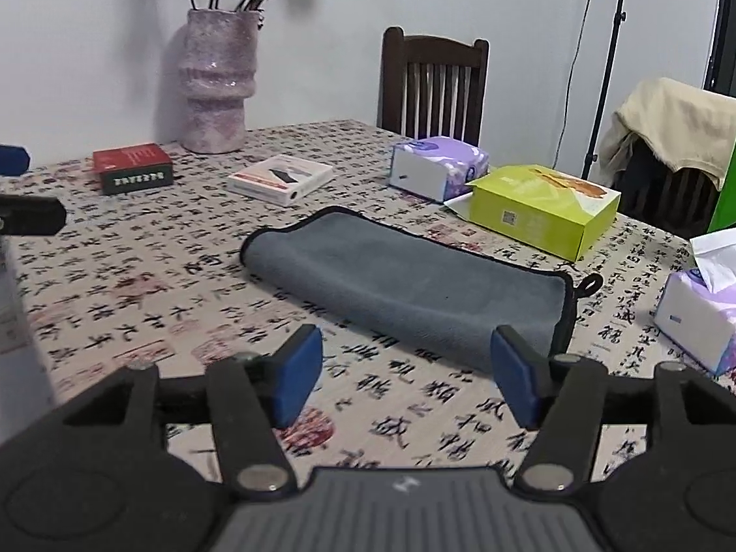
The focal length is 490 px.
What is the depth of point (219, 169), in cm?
69.6
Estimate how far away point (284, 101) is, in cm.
97.6
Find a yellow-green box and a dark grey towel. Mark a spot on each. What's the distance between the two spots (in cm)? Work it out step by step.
Yellow-green box: at (535, 205), depth: about 58.0 cm
Dark grey towel: at (332, 243), depth: about 49.0 cm
Offset in the image plane: about 23.6 cm
Depth offset = 58.0 - 49.0 = 9.0 cm
Straight-line distance = sqrt(offset in the image plane^2 + depth offset^2) = sqrt(23.6^2 + 9.0^2) = 25.3 cm
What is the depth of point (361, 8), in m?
1.037
